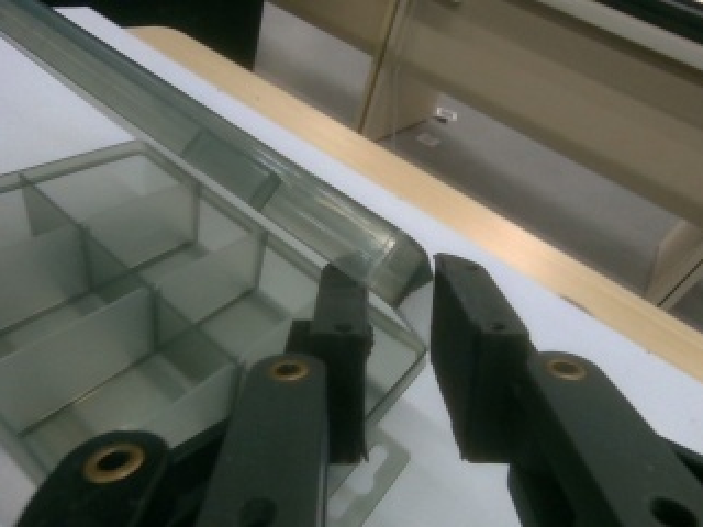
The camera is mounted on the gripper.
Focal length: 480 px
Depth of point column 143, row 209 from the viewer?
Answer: ~23.3 cm.
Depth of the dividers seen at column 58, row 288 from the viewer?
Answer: ~21.5 cm.
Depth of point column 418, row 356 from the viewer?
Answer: ~19.4 cm.
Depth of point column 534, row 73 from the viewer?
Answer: ~139.9 cm.
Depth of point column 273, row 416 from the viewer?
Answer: ~5.9 cm.
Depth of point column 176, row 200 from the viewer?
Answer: ~24.7 cm.
